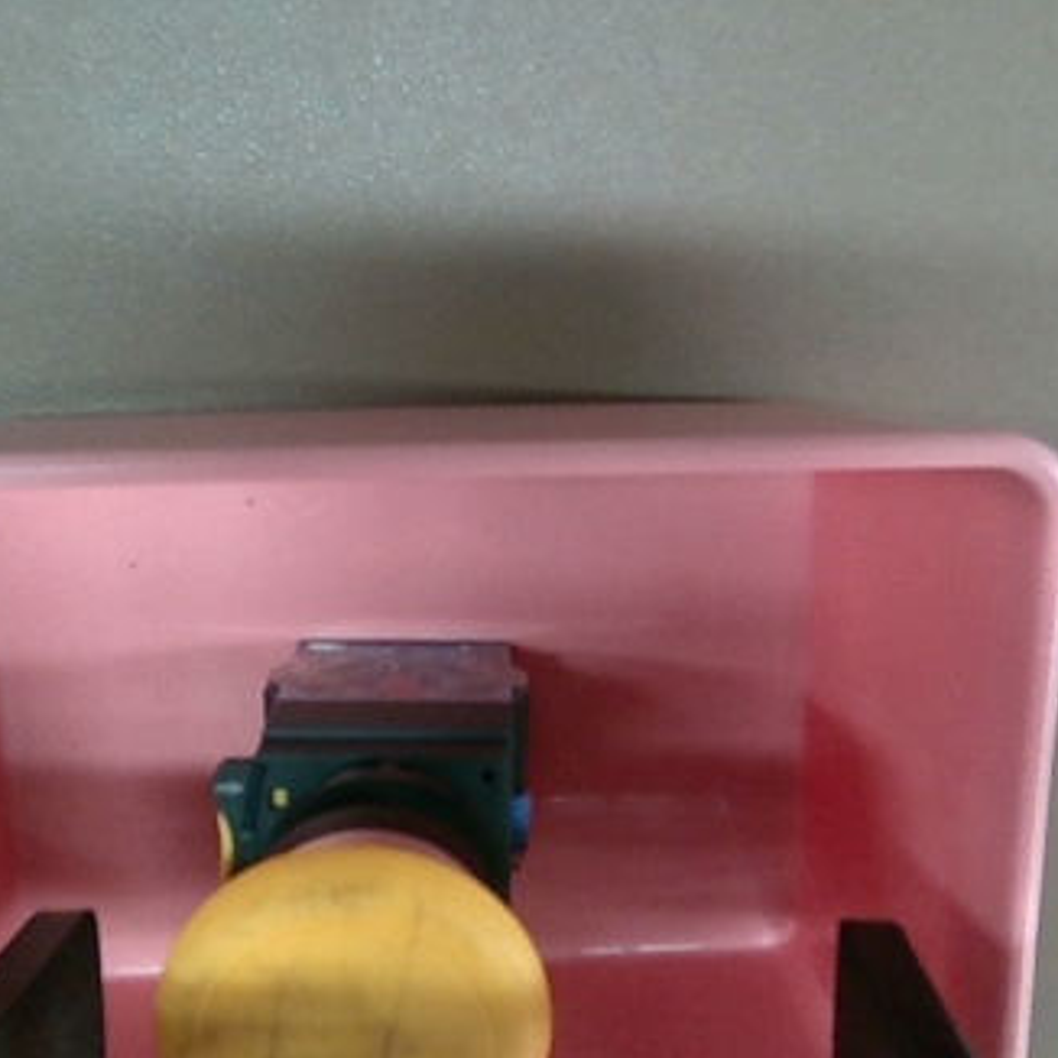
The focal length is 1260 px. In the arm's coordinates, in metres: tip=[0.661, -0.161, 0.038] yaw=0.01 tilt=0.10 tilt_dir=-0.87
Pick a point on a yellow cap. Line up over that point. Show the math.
Yellow cap: pixel (355, 1027)
Spot straight below the gripper: (480, 952)
Offset right in the image ≈ -0.011 m
Offset up in the image ≈ 0.019 m, ignoring height (the point only appears below the landing spot because of the viewpoint)
Image right, in the arm's axes = (cos(yaw), sin(yaw)) = (cos(0.01), sin(0.01)) = (1.000, 0.010)
Image up, in the arm's axes = (-sin(yaw), cos(yaw)) = (-0.010, 1.000)
Move = offset right · image right + offset up · image up = -0.011 · (1.000, 0.010) + 0.019 · (-0.010, 1.000) = (-0.011, 0.019) m
New position = tip + move = (0.661, -0.161) + (-0.011, 0.019) = (0.650, -0.142) m
Distance to move = √((-0.011)² + 0.019²) = 0.022 m
Lined up before moving (within 0.02 m)? 0.022 ≥ 0.02, so no
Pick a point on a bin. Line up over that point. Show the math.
Bin: pixel (332, 452)
Spot straight below the gripper: (480, 952)
Offset right in the image ≈ -0.012 m
Offset up in the image ≈ 0.071 m
Image right, in the arm's axes = (cos(yaw), sin(yaw)) = (cos(0.01), sin(0.01)) = (1.000, 0.010)
Image up, in the arm's axes = (-sin(yaw), cos(yaw)) = (-0.010, 1.000)
Move = offset right · image right + offset up · image up = -0.012 · (1.000, 0.010) + 0.071 · (-0.010, 1.000) = (-0.013, 0.071) m
New position = tip + move = (0.661, -0.161) + (-0.013, 0.071) = (0.648, -0.090) m
Distance to move = √((-0.013)² + 0.071²) = 0.072 m
Lined up before moving (within 0.02 m)? 0.072 ≥ 0.02, so no
